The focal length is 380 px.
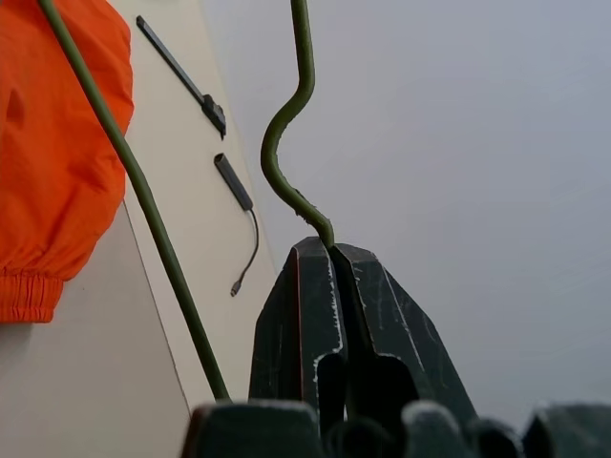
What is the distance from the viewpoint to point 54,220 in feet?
0.753

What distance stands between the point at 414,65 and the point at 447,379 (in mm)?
658

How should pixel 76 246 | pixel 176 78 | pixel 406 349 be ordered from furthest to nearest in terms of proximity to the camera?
pixel 176 78, pixel 76 246, pixel 406 349

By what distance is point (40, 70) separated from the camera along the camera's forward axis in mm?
254

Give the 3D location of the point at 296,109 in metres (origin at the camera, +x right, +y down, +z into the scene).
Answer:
(-0.001, -0.027, 0.088)

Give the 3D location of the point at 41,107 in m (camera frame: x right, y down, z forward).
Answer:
(-0.173, -0.078, 0.249)

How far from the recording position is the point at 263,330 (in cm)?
6.6

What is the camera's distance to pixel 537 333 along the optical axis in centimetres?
60.3

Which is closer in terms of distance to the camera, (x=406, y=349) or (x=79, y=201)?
(x=406, y=349)

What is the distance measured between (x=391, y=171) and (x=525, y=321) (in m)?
0.326

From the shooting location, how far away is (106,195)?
26.7cm

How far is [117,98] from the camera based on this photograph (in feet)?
1.048

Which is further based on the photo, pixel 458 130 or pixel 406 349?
pixel 458 130

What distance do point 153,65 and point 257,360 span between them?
49.0cm

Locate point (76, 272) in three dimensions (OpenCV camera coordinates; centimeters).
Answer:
(-14.5, 3.1, 24.3)

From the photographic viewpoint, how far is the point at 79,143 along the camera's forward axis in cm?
26.4

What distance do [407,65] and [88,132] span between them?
52.6 cm

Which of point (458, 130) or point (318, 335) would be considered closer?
point (318, 335)

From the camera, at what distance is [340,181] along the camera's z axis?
664mm

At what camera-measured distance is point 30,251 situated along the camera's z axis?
0.682 ft

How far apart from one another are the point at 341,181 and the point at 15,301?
52.8cm

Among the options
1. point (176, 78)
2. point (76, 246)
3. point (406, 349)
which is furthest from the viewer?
point (176, 78)

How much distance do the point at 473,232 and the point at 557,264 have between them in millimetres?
136
